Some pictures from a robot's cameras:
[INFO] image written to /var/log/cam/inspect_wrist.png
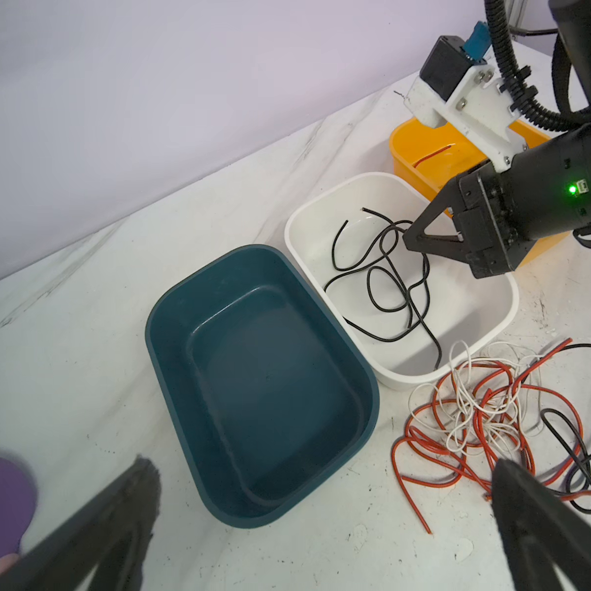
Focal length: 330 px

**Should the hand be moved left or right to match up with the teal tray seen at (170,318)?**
left

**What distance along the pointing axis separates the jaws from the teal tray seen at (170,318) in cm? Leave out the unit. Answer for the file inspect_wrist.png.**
25.8

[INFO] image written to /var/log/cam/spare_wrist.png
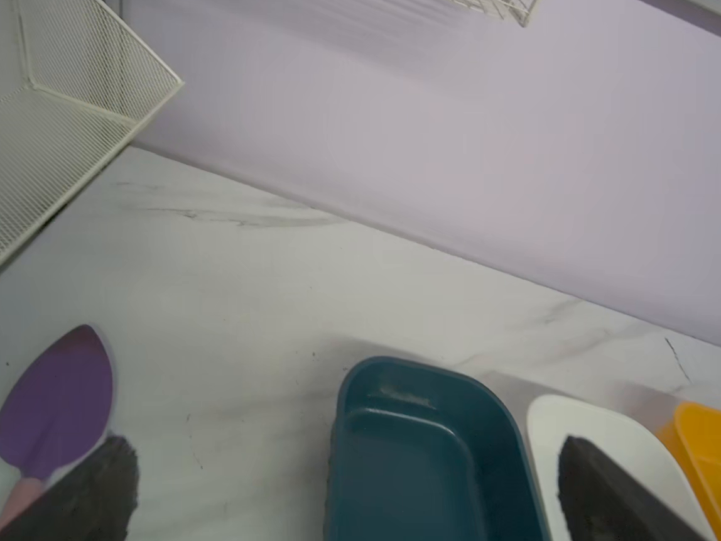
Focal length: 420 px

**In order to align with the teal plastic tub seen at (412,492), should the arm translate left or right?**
right

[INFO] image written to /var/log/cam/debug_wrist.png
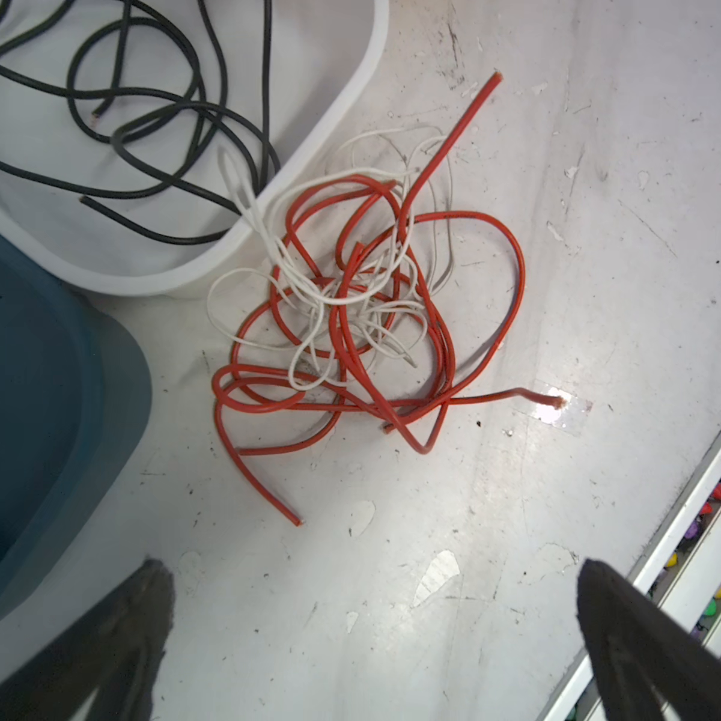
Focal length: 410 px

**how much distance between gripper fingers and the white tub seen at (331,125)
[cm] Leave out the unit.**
13.8

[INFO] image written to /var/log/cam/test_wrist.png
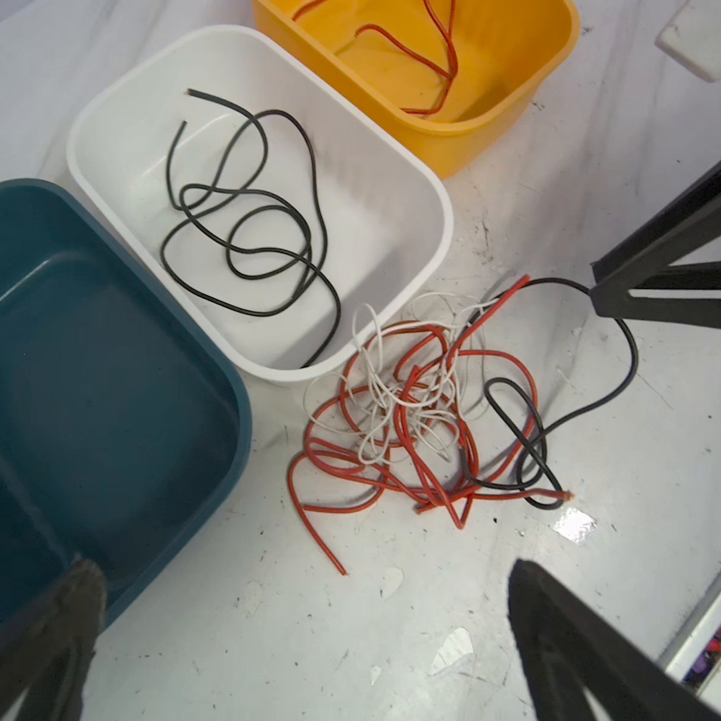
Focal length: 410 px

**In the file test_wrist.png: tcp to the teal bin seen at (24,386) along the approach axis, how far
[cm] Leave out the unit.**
18.6

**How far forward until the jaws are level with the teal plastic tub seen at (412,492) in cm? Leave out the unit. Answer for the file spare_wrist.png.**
16.4

